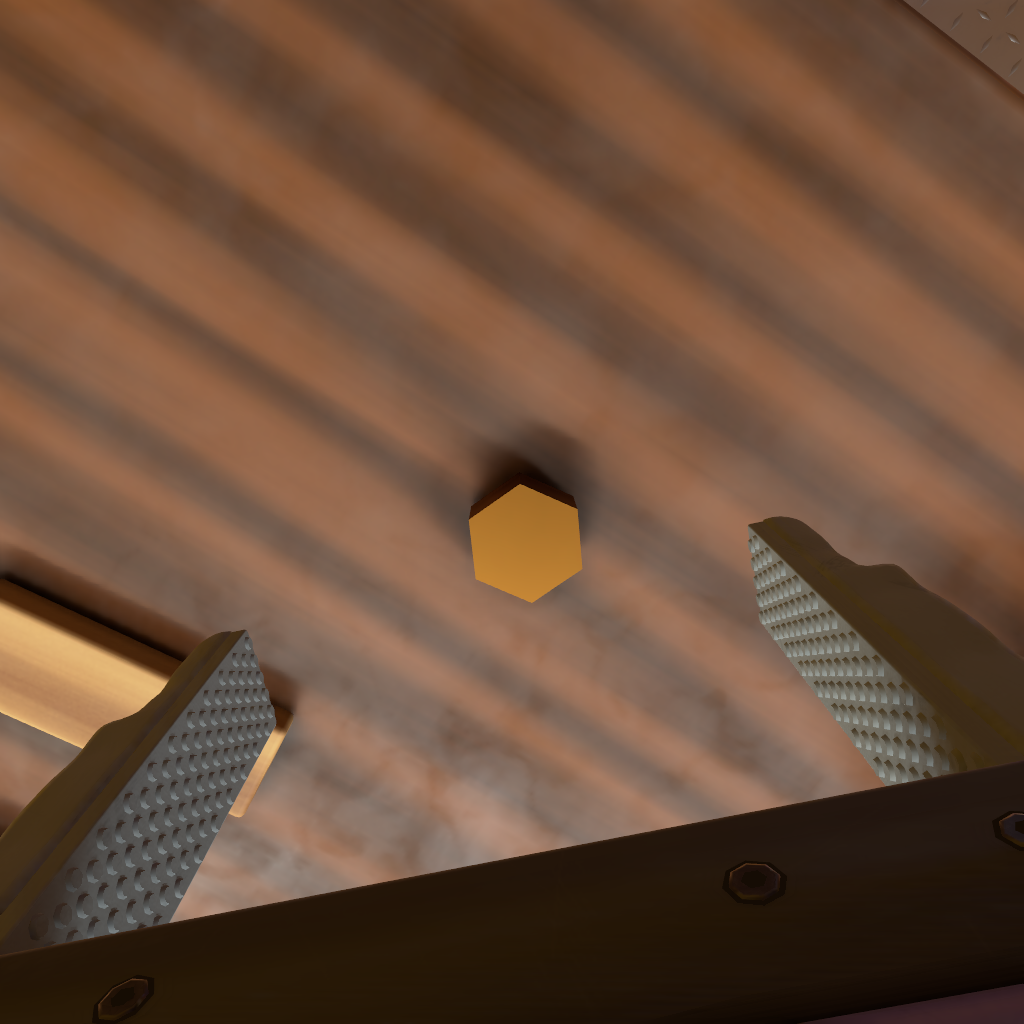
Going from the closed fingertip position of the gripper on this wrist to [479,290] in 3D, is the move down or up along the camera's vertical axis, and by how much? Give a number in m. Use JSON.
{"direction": "up", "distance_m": 0.113}

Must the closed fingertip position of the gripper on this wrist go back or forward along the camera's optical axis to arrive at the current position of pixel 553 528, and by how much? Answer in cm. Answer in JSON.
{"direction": "forward", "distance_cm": 14.7}

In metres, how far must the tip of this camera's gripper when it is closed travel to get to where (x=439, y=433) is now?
0.172

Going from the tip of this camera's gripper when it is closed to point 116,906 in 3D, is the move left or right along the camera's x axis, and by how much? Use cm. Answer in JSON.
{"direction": "left", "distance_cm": 5.4}

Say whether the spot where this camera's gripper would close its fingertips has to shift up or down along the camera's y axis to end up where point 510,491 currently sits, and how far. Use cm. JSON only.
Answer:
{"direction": "up", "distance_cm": 3.3}

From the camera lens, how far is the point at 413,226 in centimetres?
32.3

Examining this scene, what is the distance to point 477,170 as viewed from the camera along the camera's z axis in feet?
1.042

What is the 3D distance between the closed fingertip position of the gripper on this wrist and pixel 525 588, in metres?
0.154

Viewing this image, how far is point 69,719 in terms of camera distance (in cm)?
35.6

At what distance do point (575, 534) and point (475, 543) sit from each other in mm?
40

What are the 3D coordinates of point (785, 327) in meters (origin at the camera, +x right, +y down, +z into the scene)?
(0.110, -0.074, 0.333)

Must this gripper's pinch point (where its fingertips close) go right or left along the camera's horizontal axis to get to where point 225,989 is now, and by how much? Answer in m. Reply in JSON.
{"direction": "left", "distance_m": 0.021}

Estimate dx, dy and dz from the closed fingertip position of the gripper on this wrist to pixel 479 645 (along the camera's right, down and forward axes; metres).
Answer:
(-0.013, 0.034, 0.184)

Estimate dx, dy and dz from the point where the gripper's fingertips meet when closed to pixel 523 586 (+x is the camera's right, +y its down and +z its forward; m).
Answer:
(0.006, 0.005, 0.153)

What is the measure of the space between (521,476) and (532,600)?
0.167ft

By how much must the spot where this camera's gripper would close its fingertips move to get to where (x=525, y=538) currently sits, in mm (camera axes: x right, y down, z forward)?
(7, -15, 148)

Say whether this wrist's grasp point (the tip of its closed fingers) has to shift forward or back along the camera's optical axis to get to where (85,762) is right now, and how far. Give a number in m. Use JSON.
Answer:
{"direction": "back", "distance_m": 0.050}

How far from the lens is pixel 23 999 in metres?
0.068

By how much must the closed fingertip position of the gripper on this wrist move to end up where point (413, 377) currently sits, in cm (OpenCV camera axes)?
(-3.8, -8.0, 15.4)

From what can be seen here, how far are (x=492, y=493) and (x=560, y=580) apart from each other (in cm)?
4.6
